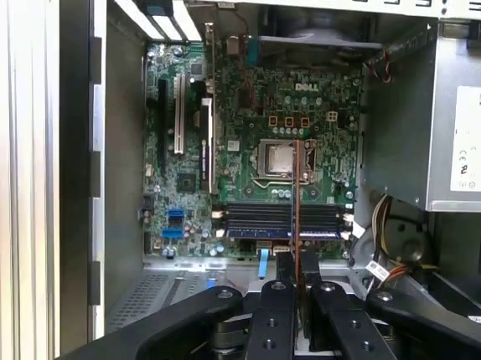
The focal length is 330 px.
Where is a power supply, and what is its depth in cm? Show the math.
Location: (478, 139)
Edges: (447, 211), (451, 24)
Size in pixels = sqrt((451 - 447)^2 + (211 - 24)^2) = 187 px
True size: about 13.9 cm
Depth = focal length * true size / size in pixels = 330 * 13.9 / 187 = 24.5 cm
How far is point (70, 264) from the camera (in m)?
0.224
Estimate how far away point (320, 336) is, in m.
0.101
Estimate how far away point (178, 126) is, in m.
0.360
